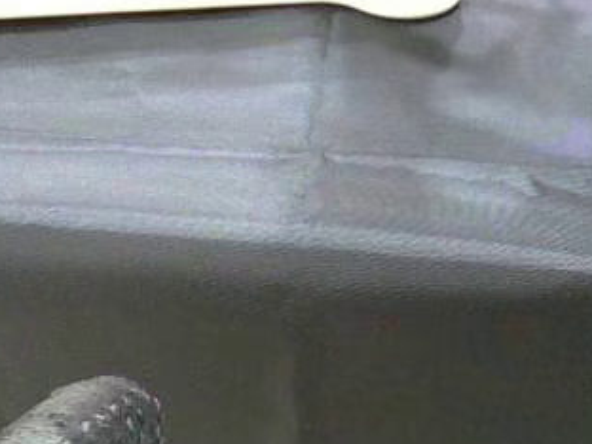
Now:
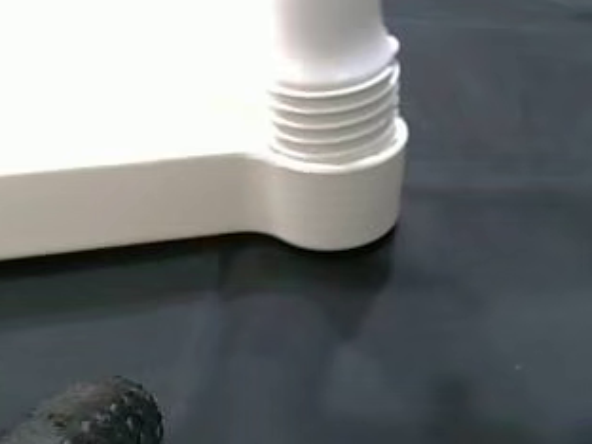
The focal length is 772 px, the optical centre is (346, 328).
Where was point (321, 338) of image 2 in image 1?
[400, 83]
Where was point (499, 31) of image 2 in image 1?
out of view
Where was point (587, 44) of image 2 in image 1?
out of view
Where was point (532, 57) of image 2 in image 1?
out of view
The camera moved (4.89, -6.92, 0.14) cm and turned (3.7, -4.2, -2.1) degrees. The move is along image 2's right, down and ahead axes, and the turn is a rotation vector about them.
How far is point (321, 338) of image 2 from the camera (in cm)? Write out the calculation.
In image 1: (400, 83)
Lens distortion: small
Without the rotation = (400, 83) rotated by (-3.7, 4.2, 2.1) degrees = (464, 138)
Disparity in y = 138 − 338 = -200 px
Pixels from centre = 138 − 328 = -190 px
Depth = (focal length × move down − pixels from centre × move ahead) ÷ disparity = (772 × (-6.92) − (-190) × 0.14) ÷ (-200) = (-5342.24 − (-26.6)) ÷ (-200) = -5315.64 ÷ (-200) = 26.6 cm
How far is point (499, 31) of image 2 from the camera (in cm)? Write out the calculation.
In image 1: out of view, so can't triangulate
Depth by eye ≈ 45.6 cm
